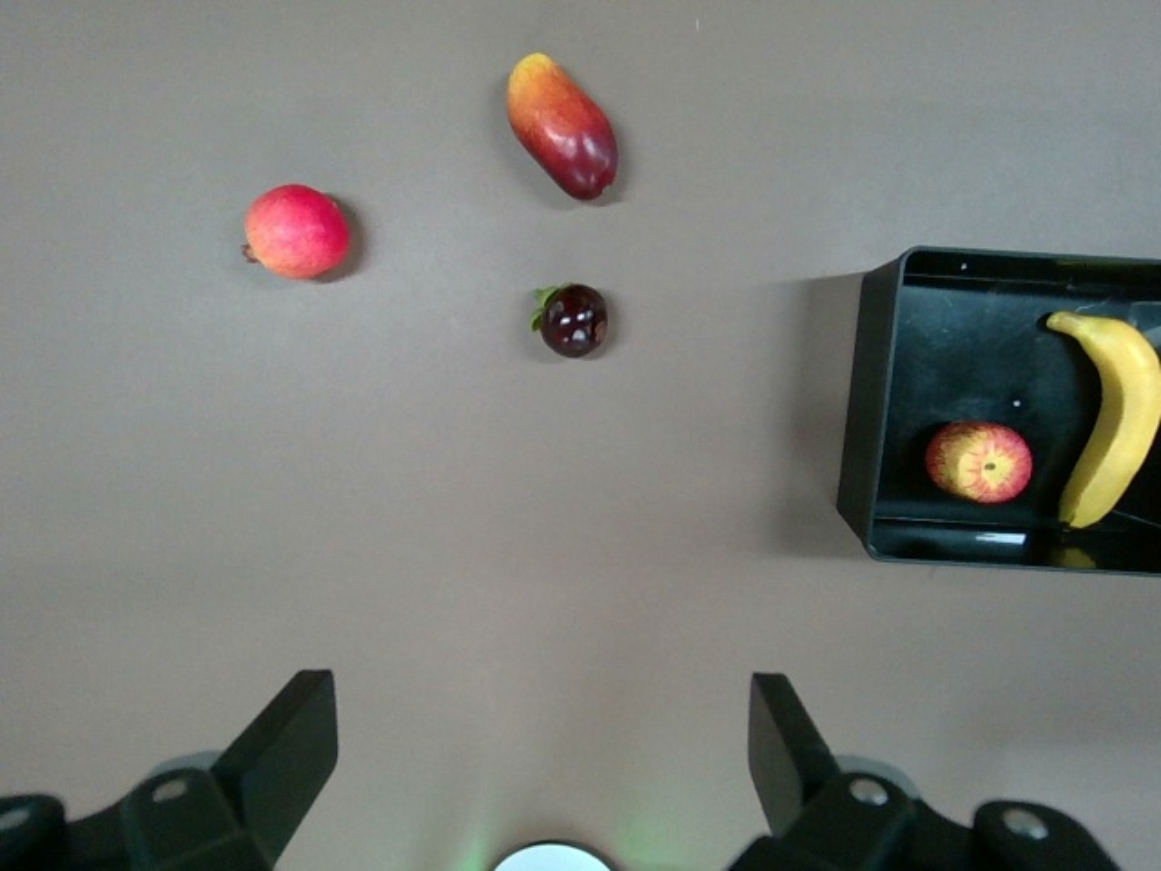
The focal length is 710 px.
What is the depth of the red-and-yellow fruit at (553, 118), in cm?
55.8
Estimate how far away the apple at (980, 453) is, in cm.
58.3
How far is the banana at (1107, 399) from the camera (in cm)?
60.7
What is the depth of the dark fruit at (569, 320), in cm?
61.4
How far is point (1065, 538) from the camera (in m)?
0.62
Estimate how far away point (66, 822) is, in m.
0.10
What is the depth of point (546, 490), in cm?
65.3
